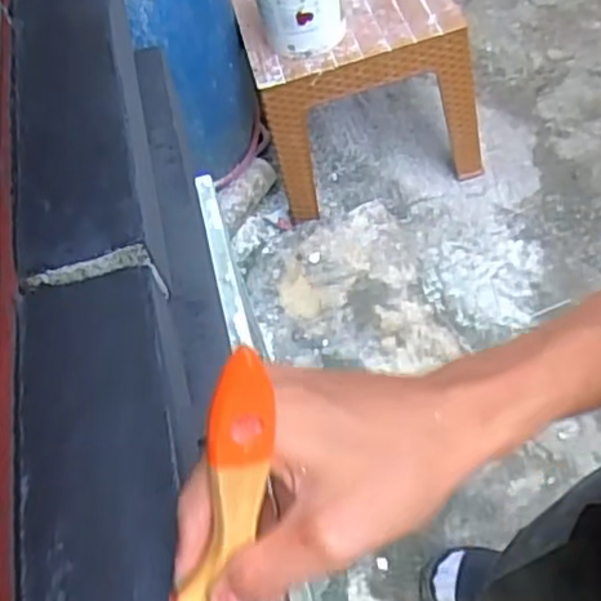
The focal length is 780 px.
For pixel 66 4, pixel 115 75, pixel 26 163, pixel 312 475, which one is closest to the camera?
pixel 312 475

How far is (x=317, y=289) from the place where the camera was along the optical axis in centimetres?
175.1

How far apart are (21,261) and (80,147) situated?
4.25 inches

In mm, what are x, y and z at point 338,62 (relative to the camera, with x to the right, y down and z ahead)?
(78, -490, 1553)

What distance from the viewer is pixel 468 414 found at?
1.050 ft

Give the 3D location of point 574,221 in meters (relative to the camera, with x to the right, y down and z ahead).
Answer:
(0.652, -0.189, 1.815)

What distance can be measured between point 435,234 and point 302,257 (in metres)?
0.321

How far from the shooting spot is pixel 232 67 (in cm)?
168.4

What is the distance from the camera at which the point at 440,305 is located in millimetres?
1722

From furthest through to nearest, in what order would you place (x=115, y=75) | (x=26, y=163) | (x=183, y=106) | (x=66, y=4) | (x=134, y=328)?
(x=183, y=106) > (x=66, y=4) > (x=115, y=75) > (x=26, y=163) > (x=134, y=328)

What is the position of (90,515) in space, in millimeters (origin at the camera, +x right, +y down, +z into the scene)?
(-109, 111, 423)

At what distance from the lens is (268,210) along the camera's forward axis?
1917 millimetres

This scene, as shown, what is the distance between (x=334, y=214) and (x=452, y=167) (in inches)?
13.76

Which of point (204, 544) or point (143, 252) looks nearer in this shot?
point (204, 544)

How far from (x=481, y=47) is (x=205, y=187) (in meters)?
1.287

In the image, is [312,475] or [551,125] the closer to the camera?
[312,475]

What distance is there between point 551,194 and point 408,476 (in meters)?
1.704

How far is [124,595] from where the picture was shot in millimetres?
400

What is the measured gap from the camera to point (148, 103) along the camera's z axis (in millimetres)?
983

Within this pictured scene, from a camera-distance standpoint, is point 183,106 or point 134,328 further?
point 183,106

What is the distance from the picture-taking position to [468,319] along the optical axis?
170.0 cm

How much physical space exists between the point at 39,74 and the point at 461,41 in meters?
1.192

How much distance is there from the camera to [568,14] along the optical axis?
7.600 ft
